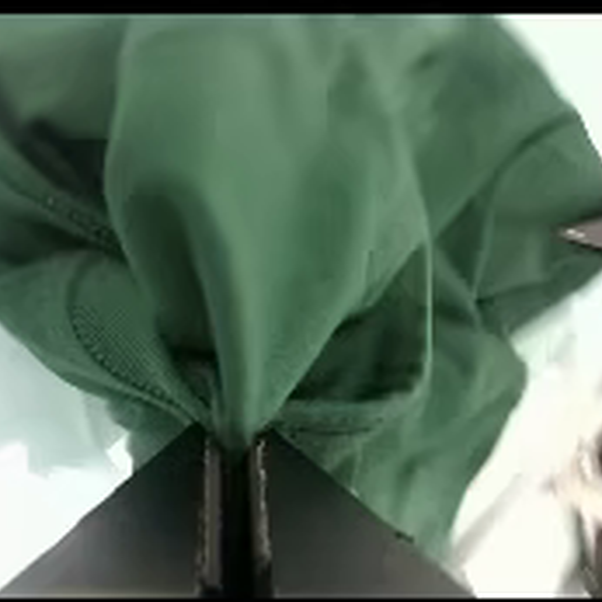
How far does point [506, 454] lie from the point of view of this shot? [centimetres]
56.0
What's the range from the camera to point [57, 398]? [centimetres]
29.4
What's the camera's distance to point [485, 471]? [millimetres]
540
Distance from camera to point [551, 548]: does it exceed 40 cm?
Yep.
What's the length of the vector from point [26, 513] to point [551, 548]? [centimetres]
46.2
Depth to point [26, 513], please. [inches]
11.5
